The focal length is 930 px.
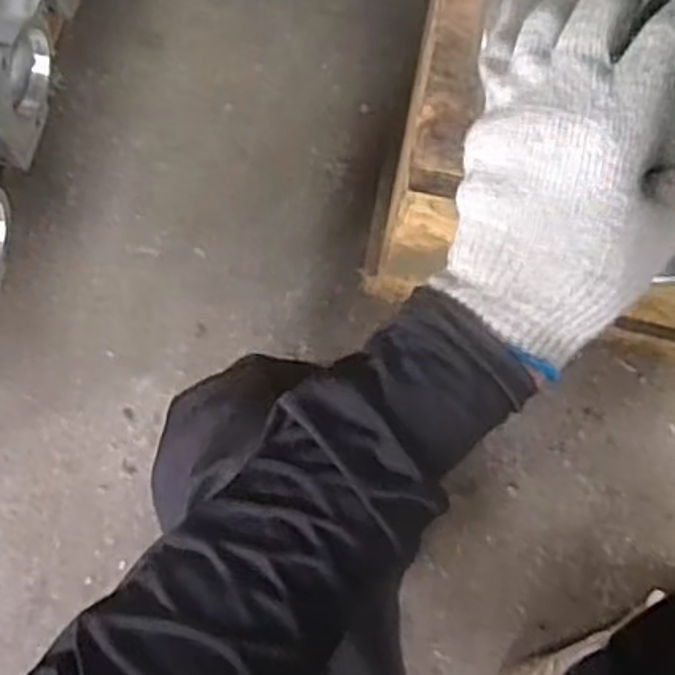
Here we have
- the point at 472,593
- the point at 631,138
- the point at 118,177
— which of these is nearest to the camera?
the point at 631,138

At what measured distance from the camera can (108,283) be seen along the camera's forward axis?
102.5 cm

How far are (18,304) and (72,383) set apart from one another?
10.7 centimetres

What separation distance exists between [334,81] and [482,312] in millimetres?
784

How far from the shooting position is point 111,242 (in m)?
1.04

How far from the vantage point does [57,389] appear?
1.00 m

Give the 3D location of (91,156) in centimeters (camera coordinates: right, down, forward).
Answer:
(-28.6, -21.0, 105.8)

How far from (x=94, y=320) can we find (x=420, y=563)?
0.43 metres

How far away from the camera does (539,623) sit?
3.112 feet

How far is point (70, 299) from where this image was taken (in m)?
1.02

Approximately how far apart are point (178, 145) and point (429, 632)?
0.60 m

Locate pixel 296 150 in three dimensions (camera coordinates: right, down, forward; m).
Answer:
(-0.049, -0.215, 1.056)

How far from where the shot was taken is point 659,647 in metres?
0.68

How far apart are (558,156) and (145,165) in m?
0.80

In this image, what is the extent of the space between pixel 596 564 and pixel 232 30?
73.1 centimetres

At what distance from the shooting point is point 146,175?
105.8 cm

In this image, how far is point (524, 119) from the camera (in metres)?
0.34

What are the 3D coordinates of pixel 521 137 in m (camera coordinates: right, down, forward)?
(0.066, -0.073, 0.337)

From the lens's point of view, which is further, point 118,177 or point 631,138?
point 118,177

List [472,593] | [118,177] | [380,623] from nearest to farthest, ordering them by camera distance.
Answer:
1. [380,623]
2. [472,593]
3. [118,177]

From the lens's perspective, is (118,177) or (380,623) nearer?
(380,623)

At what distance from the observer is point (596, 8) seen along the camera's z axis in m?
0.34
